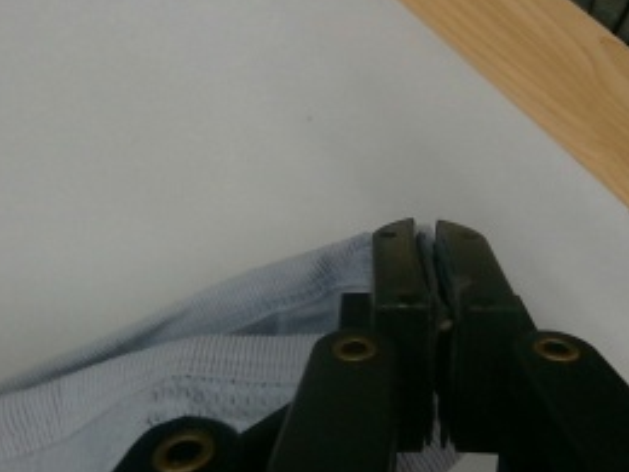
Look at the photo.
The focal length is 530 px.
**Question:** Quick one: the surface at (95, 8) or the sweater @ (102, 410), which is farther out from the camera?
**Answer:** the surface at (95, 8)

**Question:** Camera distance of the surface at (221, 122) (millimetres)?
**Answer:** 250 millimetres

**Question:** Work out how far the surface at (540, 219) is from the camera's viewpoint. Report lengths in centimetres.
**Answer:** 22.3 centimetres

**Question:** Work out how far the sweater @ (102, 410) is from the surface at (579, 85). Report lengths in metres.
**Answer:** 0.273 metres

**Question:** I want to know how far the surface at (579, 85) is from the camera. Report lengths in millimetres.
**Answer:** 274 millimetres

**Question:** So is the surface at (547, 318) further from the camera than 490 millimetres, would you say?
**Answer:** no

